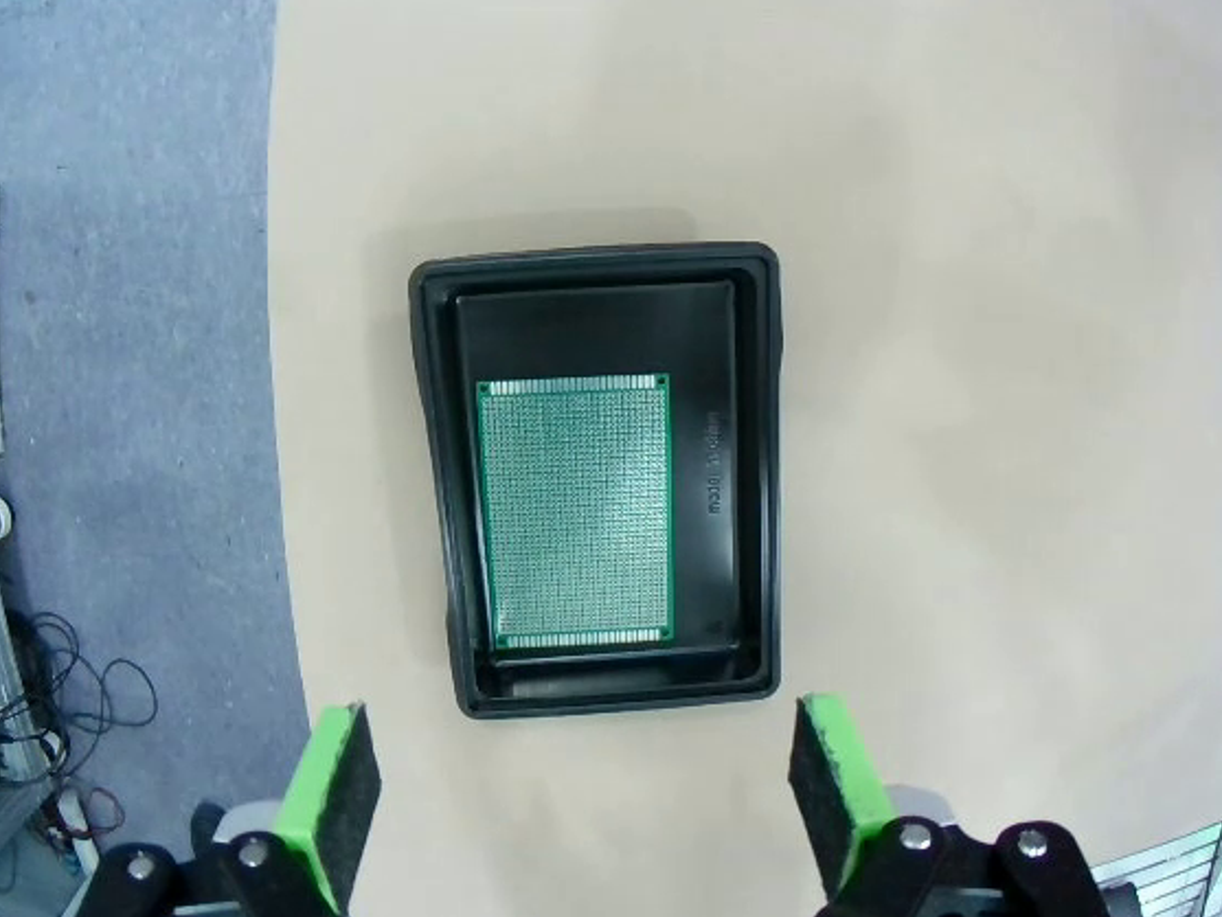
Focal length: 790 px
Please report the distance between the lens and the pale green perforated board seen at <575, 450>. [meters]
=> About 0.325 meters
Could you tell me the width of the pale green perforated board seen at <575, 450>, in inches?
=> About 3.0 inches
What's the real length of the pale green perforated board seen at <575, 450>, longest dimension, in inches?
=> About 4.6 inches
